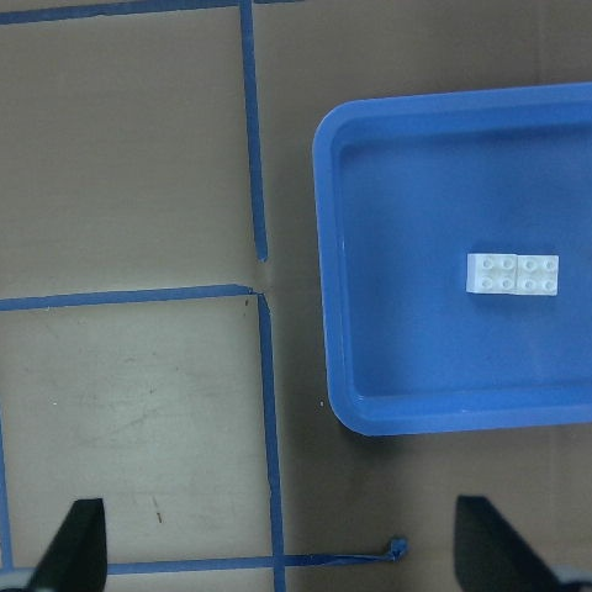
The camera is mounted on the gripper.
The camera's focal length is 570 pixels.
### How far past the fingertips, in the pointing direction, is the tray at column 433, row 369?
Measured along the approach axis, the fingertips are short of the tray at column 433, row 369 by 33 centimeters.

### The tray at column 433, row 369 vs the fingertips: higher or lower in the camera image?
The tray at column 433, row 369 is higher in the camera image.

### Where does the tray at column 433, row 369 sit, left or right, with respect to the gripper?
To bring the tool in line with the tray at column 433, row 369, nudge it right.

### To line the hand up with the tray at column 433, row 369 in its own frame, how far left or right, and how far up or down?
In gripper coordinates, pointing the fingers straight at the tray at column 433, row 369 calls for a shift of 15 centimeters to the right and 4 centimeters down.

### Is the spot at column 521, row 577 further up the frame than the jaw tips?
No.

